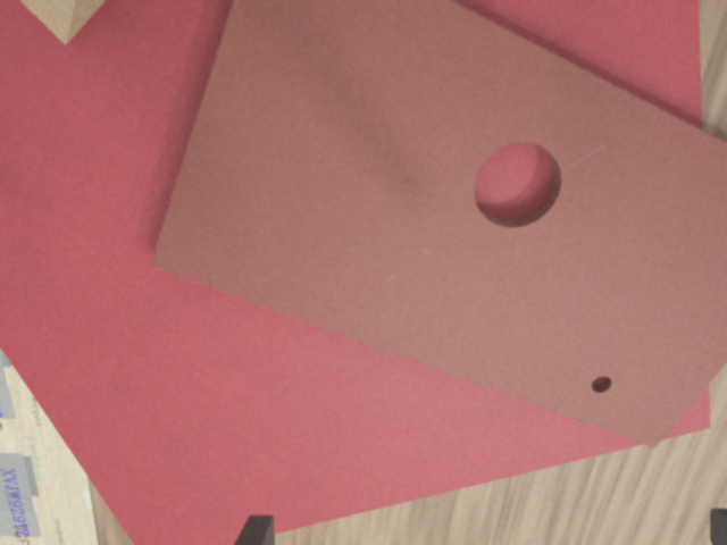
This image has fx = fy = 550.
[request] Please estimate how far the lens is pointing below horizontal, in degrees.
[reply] 65 degrees
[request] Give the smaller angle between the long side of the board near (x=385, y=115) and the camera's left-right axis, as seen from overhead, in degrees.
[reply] 24 degrees
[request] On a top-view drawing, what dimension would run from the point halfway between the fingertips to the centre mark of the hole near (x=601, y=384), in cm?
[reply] 7 cm
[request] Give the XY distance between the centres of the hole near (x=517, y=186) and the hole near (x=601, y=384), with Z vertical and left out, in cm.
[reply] 9 cm
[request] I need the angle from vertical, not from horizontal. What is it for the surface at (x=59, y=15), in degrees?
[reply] 43 degrees
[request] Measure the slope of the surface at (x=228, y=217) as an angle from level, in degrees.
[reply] 0 degrees
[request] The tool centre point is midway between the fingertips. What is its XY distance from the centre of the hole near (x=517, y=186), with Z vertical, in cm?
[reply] 7 cm
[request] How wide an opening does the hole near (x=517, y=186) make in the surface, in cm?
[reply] 3 cm
